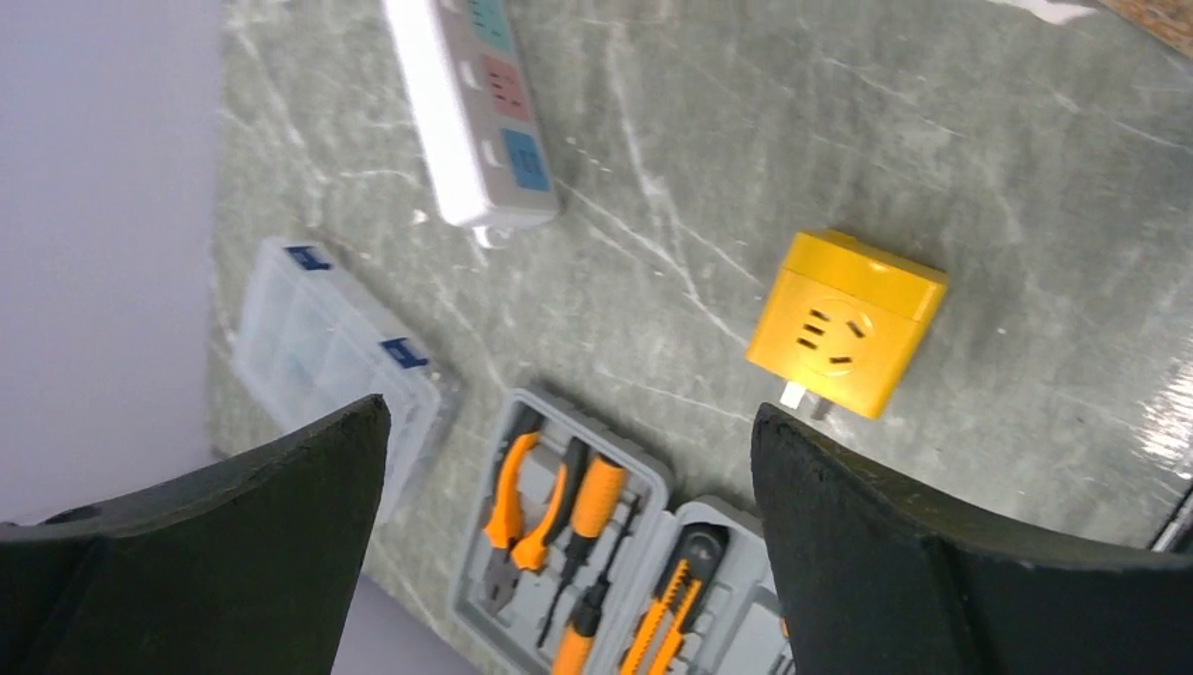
(1) Vertically in the frame, which direction is the yellow cube adapter from the white power strip: down or up?
Solution: Down.
(2) State whether the yellow cube adapter lies to the right or left of the white power strip as seen in the image.
Solution: Right.
(3) Fingers open to 25 millimeters. Is the yellow cube adapter narrow enough for them? Return a boolean.
Solution: False
